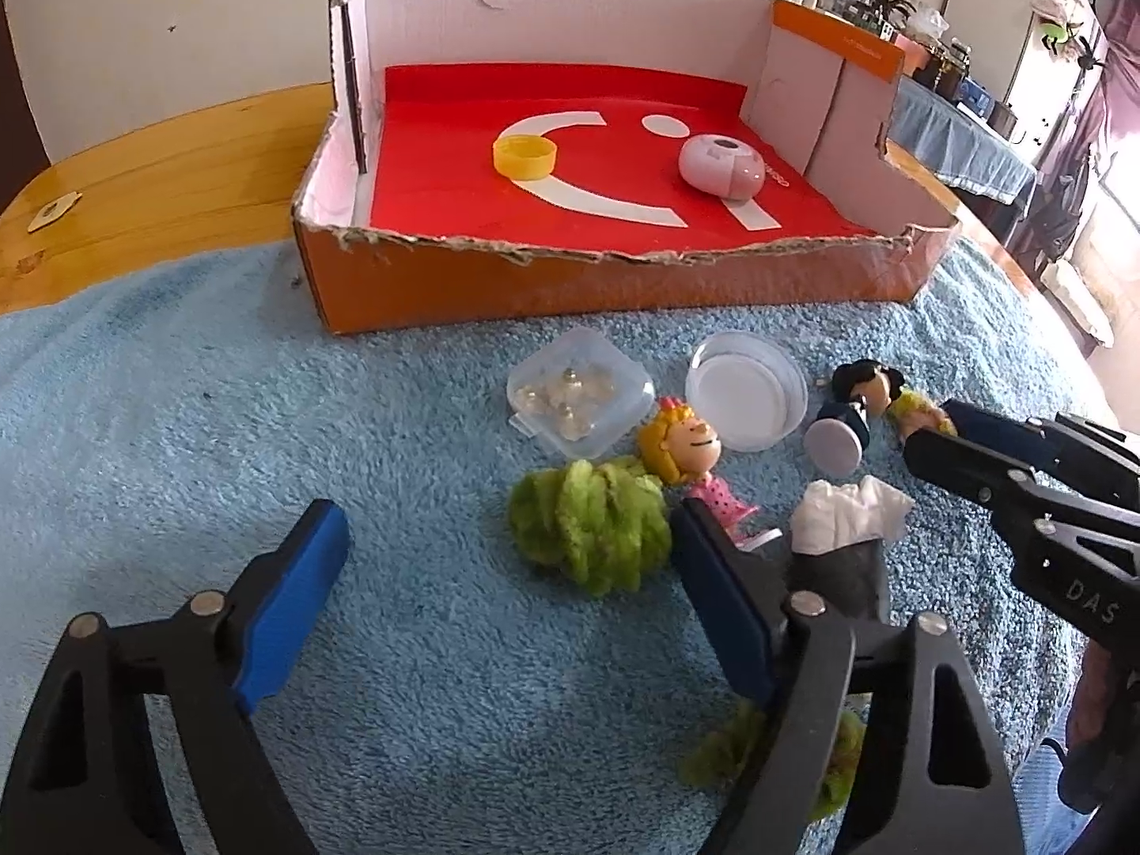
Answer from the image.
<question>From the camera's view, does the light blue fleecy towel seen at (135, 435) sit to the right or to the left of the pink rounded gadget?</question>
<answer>left</answer>
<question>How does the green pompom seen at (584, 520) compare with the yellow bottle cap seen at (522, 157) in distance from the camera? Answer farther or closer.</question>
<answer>closer</answer>
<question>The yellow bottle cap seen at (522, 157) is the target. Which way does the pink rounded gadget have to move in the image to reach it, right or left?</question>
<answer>left</answer>
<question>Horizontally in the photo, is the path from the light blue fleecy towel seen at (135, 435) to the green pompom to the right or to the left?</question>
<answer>right</answer>
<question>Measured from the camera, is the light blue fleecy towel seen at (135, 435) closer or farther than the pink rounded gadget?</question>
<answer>closer</answer>
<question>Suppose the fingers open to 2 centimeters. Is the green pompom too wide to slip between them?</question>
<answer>yes</answer>
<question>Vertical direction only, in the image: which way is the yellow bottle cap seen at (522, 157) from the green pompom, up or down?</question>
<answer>up</answer>
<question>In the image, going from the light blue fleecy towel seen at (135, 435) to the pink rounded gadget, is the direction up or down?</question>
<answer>up</answer>
